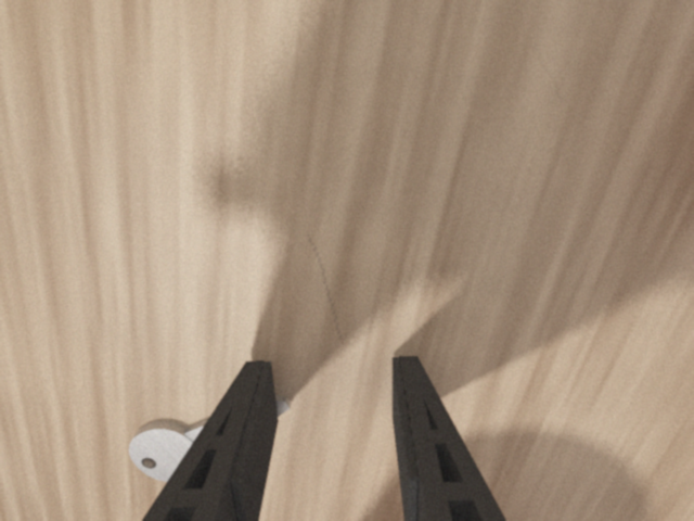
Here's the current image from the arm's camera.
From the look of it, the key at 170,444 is 12 centimeters from the camera.
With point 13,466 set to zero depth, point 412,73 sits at -5 centimeters.
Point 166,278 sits 10 centimeters from the camera.
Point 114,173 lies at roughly 9 centimeters from the camera.
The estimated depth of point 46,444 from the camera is 13 centimeters.
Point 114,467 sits 13 centimeters from the camera.
